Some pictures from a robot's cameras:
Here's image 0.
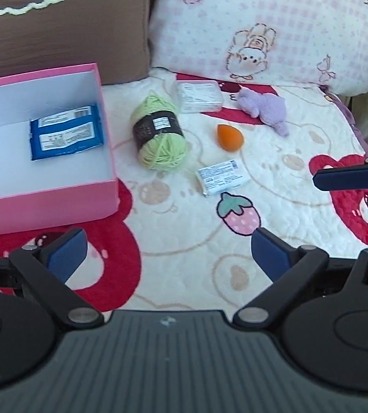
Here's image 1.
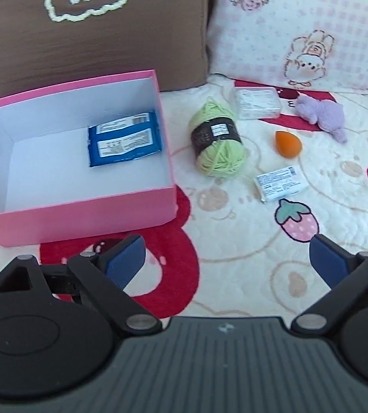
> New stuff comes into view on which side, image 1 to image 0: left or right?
Right
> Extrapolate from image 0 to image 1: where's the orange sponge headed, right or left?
Right
